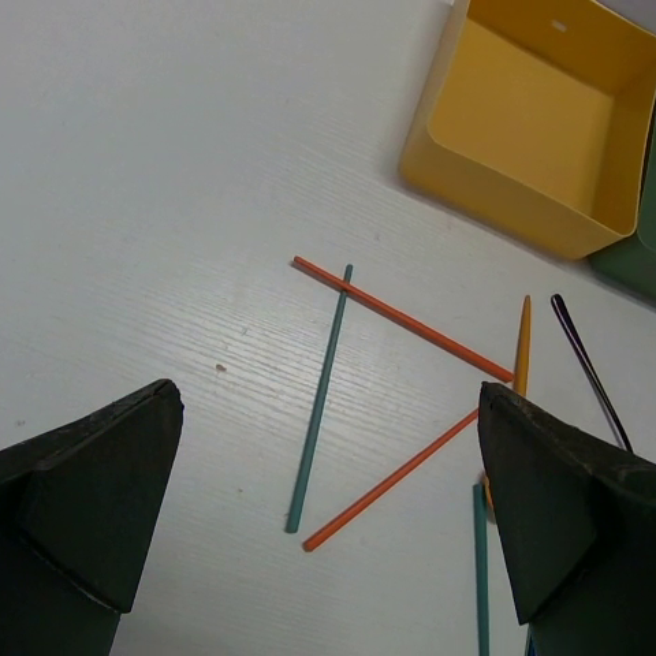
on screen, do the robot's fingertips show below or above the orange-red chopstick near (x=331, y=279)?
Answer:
below
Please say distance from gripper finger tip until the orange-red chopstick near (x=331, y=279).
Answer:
24.0 cm
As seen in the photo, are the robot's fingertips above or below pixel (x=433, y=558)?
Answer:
above
